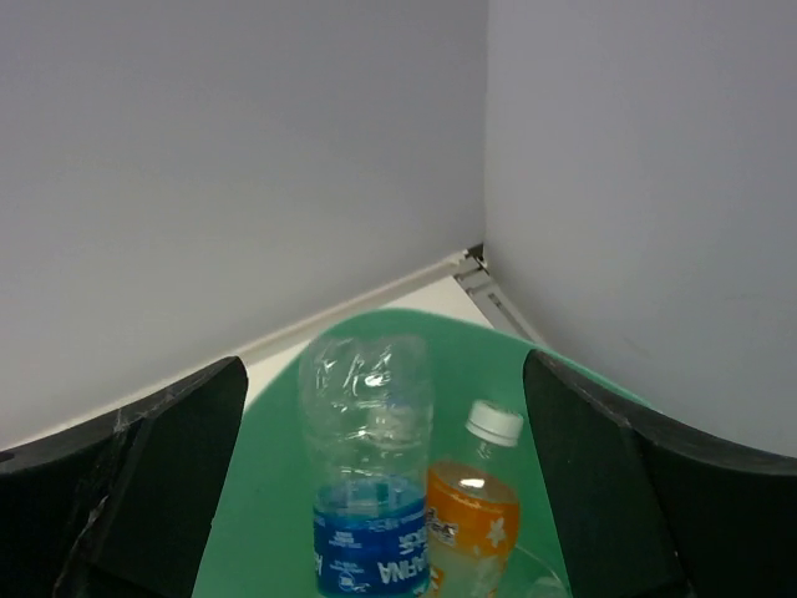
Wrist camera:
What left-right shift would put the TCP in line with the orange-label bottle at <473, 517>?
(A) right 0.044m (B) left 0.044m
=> (A) right 0.044m
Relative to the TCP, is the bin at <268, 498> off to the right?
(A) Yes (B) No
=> (B) No
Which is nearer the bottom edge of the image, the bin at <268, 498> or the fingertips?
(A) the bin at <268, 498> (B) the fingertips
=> (A) the bin at <268, 498>
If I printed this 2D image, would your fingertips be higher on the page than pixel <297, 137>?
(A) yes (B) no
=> (B) no
